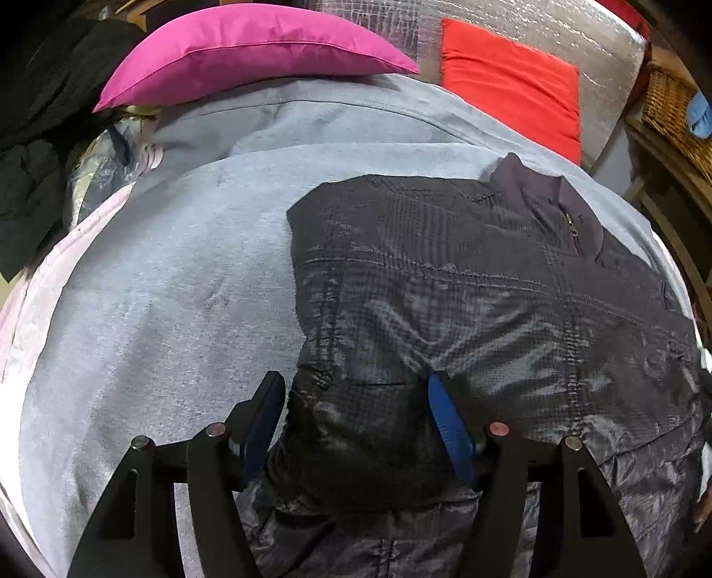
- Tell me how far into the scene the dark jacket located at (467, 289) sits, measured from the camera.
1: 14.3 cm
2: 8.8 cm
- 1
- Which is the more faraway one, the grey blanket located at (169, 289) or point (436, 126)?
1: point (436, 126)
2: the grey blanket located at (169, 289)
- 1
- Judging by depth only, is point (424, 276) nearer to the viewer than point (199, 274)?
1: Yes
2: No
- 1
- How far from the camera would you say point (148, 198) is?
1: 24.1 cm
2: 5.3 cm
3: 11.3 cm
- 1
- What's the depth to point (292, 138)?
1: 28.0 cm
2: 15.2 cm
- 1
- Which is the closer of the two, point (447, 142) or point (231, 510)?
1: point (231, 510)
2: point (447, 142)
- 1
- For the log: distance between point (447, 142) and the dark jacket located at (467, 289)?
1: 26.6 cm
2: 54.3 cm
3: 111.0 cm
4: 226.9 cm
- 1
